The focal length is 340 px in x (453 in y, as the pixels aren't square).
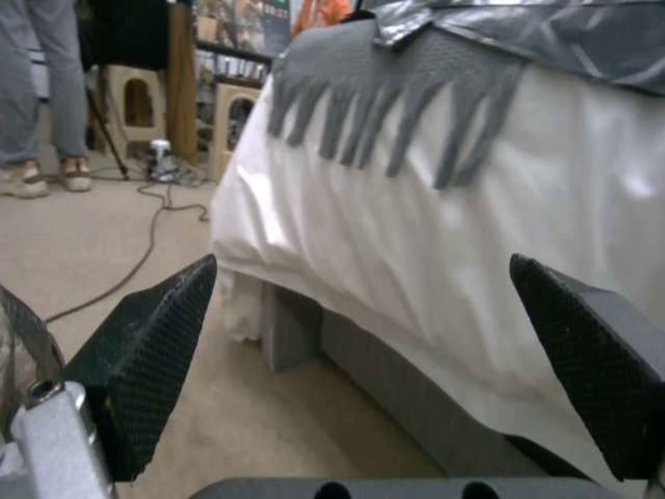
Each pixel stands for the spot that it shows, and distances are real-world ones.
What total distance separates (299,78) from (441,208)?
10.88 inches

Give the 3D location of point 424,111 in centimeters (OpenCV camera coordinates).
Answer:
(9.6, -11.3, 36.5)

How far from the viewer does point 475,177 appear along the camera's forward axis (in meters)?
0.326

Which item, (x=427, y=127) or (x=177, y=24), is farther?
(x=177, y=24)

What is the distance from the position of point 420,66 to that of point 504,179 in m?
0.136

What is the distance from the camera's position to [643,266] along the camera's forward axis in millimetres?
248

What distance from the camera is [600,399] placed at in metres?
0.084

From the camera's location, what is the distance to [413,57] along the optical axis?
0.379 metres

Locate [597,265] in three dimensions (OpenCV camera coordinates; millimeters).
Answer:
(204, 9, 262)

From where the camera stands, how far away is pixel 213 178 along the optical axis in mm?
1802

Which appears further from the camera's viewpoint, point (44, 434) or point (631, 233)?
point (631, 233)

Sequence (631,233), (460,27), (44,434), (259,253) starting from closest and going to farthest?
(44,434) → (631,233) → (460,27) → (259,253)

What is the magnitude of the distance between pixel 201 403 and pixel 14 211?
105.6 centimetres

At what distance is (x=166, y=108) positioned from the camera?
193.9 cm

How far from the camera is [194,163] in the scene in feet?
6.604

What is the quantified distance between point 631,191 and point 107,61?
2.053 m

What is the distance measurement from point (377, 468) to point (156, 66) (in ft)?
6.309

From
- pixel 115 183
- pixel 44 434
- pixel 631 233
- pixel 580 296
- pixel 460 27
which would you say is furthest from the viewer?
pixel 115 183

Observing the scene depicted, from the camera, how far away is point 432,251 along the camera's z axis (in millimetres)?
361

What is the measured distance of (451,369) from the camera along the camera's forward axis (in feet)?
1.331

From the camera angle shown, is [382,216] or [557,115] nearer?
[557,115]

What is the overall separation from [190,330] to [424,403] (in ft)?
1.921

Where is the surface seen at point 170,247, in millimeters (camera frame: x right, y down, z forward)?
(-559, -7, 1130)
